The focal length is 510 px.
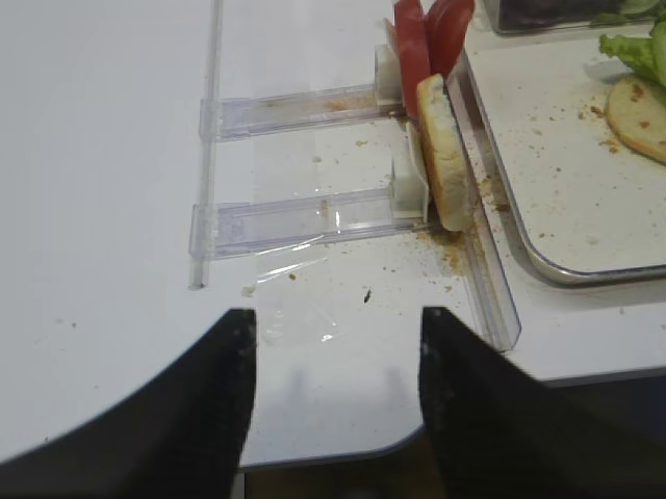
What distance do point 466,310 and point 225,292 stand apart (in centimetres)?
16.2

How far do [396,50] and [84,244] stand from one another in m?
0.27

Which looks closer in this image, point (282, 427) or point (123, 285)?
point (282, 427)

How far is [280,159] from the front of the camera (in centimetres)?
41.4

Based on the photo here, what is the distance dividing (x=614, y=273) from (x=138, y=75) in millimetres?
427

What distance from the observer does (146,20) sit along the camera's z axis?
52.7 cm

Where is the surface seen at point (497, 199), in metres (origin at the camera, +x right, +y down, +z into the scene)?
(0.118, -0.019, 0.368)

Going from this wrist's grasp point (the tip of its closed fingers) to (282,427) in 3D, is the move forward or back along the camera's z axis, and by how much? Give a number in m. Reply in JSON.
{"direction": "forward", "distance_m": 0.176}

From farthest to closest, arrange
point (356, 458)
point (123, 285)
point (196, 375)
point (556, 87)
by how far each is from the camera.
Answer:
point (556, 87) > point (123, 285) > point (356, 458) > point (196, 375)

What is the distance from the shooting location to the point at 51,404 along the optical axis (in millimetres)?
318

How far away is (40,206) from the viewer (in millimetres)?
406

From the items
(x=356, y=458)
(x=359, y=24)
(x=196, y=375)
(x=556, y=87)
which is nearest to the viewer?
(x=196, y=375)

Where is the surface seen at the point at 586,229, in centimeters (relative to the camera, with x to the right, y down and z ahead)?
(16.8, 0.2, 34.2)

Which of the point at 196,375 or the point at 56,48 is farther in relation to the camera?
the point at 56,48

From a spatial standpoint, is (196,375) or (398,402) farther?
(398,402)

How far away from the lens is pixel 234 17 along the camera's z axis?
20.45 inches

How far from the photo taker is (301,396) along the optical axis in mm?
306

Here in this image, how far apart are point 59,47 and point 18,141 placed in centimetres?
12.5

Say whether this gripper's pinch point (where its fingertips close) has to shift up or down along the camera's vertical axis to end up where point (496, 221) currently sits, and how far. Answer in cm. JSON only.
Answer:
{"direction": "up", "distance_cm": 3.1}

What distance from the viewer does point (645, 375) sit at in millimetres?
299

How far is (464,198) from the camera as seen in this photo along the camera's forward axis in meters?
0.31

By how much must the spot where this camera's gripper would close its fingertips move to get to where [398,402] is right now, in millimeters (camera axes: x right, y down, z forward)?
(36, 76, 179)

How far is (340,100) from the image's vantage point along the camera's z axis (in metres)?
0.44

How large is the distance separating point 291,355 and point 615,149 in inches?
10.94

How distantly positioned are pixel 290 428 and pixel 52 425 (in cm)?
14.6

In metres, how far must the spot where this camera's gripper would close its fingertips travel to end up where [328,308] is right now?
0.22

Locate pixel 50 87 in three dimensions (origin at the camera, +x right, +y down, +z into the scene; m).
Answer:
(-0.266, -0.130, 0.483)
